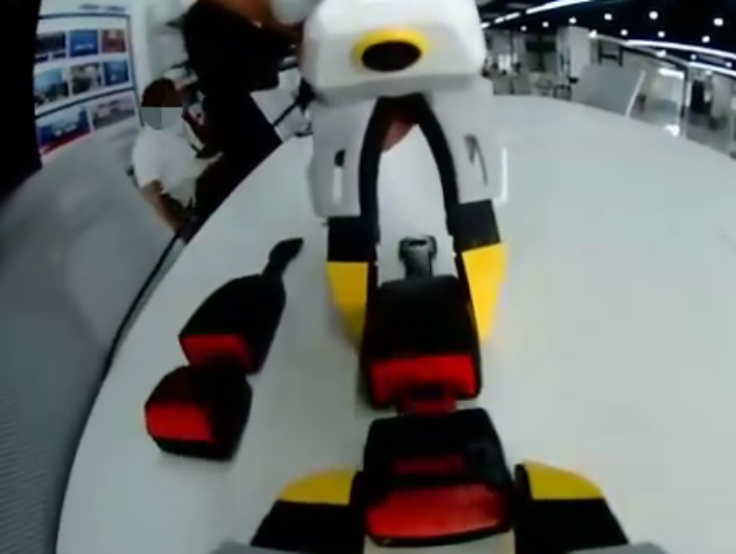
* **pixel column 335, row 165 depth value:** 16 centimeters
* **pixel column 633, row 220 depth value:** 26 centimeters
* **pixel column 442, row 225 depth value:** 29 centimeters
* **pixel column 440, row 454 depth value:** 10 centimeters
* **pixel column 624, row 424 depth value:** 11 centimeters
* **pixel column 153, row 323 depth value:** 26 centimeters
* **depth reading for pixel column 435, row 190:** 37 centimeters
